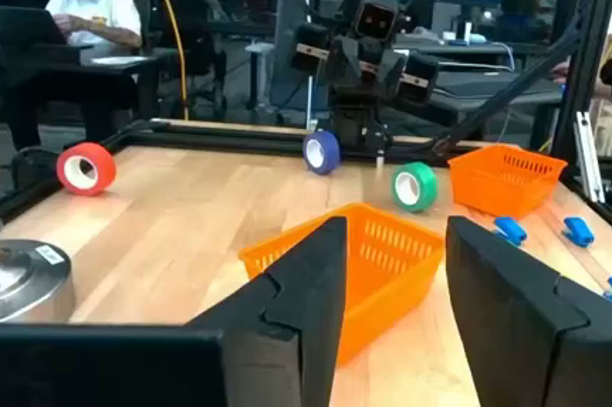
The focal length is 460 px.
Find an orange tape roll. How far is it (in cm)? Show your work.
Location: (90, 182)
Opposite edges: (61, 182), (112, 157)
Apparent span = √((112 − 61)² + (182 − 157)²) = 57 px
Actual span ≈ 7.0 cm
Distance from the camera = focal length × actual span / apparent span = 460 × 7.0 / 57 = 56.5 cm
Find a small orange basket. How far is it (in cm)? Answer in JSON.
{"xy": [396, 251], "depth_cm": 43.4}
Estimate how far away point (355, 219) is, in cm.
45.4
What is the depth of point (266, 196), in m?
0.60
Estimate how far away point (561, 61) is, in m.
0.72
